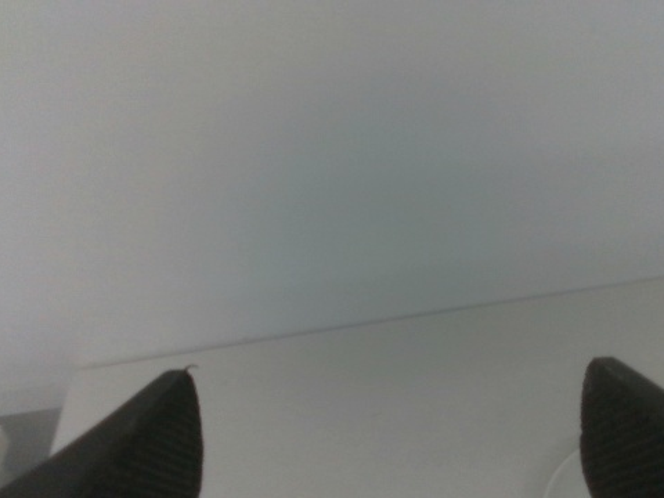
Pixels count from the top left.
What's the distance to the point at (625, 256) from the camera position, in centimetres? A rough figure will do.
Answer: The camera is 66 centimetres from the point at (625, 256).
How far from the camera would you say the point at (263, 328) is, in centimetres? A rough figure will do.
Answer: 66 centimetres from the camera.
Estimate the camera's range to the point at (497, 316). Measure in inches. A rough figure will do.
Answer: Its depth is about 26 inches.
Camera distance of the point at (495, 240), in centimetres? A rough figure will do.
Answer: Maybe 63 centimetres.
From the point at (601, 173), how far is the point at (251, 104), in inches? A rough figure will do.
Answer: Straight line: 13 inches.
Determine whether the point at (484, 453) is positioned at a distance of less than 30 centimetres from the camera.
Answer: no
